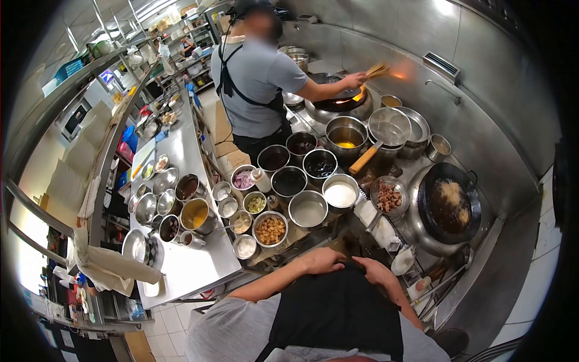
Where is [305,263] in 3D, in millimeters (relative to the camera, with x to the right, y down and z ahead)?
(53, 208, 456)

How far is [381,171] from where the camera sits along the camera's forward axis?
38.67 inches

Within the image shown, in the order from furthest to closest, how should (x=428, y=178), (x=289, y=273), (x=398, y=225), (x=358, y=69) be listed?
(x=358, y=69) → (x=398, y=225) → (x=428, y=178) → (x=289, y=273)

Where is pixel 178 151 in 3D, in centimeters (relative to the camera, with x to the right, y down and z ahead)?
(-81.4, -25.7, 122.7)

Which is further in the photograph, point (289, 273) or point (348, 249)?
point (348, 249)

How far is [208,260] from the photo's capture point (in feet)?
2.57

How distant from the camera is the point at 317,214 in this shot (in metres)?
0.87

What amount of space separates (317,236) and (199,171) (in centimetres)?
97.0

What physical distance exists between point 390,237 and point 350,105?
865 millimetres

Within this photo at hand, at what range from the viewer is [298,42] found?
159.9 centimetres

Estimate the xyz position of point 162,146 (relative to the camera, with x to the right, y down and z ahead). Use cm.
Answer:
(-103.2, -32.7, 128.0)

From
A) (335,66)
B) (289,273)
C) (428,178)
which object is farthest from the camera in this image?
(335,66)

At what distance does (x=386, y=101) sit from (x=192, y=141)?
147.2cm

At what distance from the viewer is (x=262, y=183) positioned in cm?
86.3

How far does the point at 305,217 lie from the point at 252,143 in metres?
0.49

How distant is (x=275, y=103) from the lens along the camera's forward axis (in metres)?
0.88

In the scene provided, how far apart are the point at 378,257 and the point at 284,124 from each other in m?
0.90

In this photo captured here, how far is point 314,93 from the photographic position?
0.83 meters

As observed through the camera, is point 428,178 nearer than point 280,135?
Yes

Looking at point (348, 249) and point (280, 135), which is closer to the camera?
point (280, 135)

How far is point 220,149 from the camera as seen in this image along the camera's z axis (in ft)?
6.96

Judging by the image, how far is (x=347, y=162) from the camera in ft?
3.13

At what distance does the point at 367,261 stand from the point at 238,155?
181.7 centimetres
